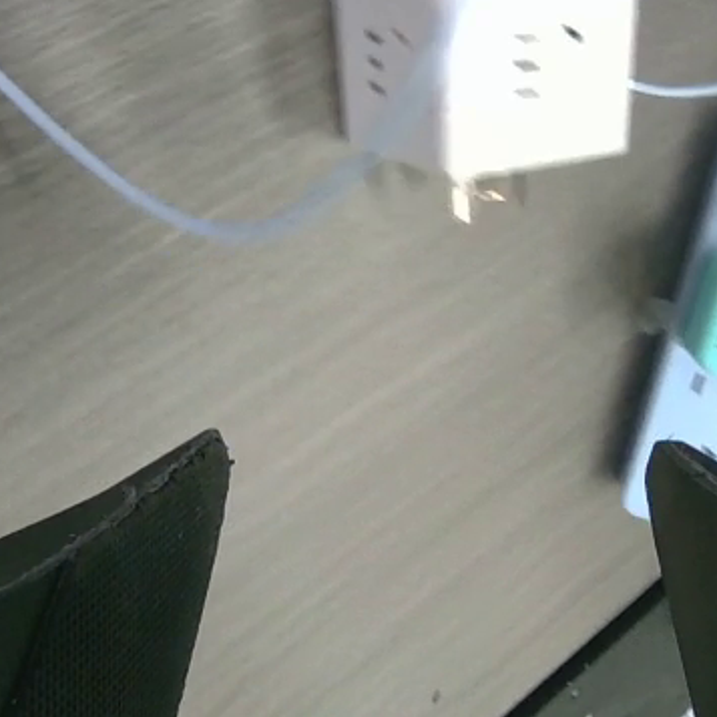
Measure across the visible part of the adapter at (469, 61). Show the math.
Physical size: about 8.0 cm
Edge pixels: (339, 56), (634, 68)
Size in the image = sqrt((634 - 339)^2 + (68 - 56)^2) = 295 px
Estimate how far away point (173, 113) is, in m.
0.20
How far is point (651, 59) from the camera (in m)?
0.29
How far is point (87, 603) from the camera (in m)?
0.09
